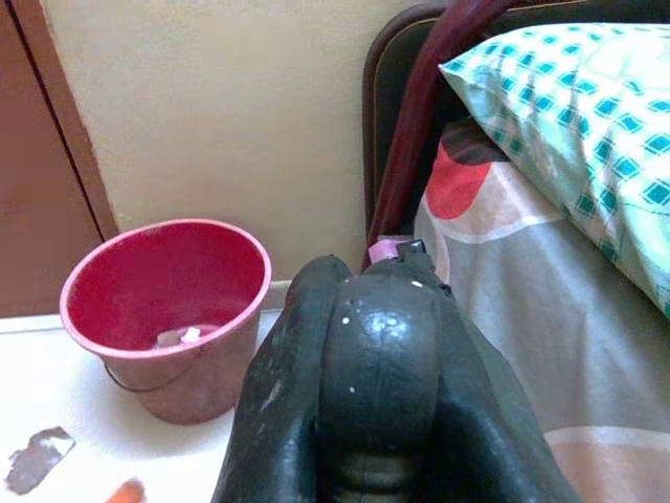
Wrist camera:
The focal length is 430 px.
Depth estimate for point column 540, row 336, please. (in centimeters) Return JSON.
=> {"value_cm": 36.2}
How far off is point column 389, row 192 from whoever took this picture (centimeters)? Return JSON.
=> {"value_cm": 63.0}
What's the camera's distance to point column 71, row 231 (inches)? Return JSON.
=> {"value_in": 28.7}
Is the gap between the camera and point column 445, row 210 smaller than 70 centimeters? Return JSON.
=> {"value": true}
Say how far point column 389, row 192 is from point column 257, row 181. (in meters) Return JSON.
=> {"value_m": 0.226}
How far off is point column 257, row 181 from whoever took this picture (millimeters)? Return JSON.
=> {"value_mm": 706}
